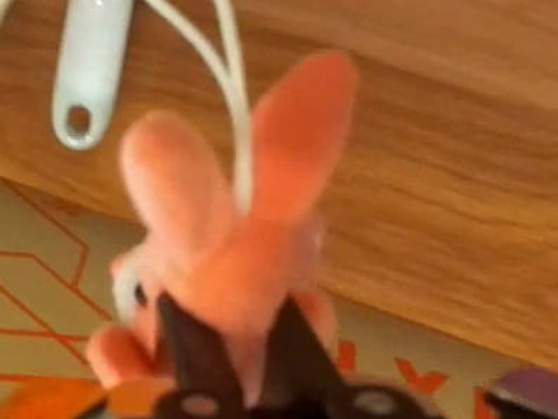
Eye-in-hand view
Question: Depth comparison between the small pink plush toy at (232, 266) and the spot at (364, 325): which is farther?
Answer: the spot at (364, 325)

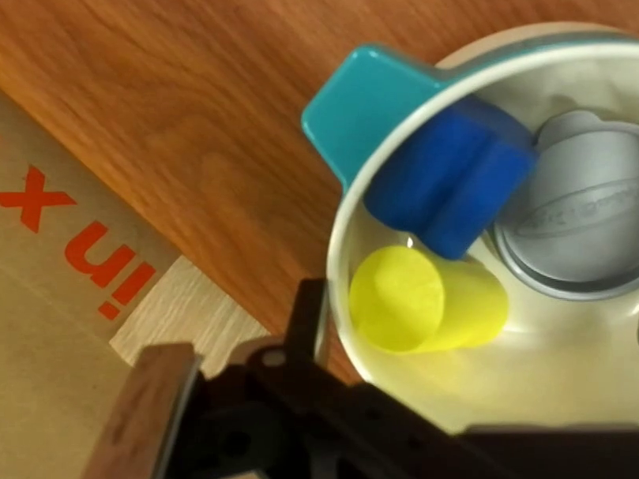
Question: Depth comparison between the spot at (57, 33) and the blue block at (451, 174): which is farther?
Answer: the spot at (57, 33)

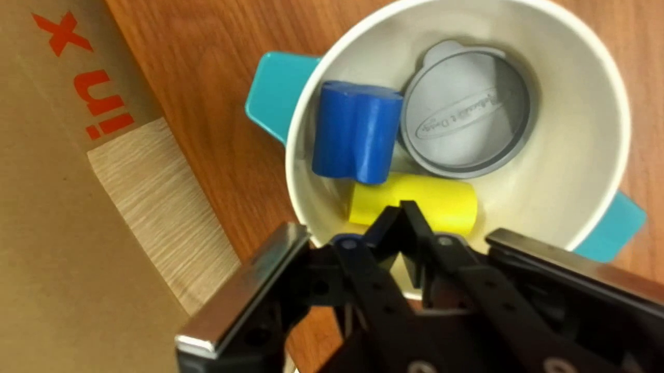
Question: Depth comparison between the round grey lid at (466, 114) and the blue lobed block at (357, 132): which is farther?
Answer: the round grey lid

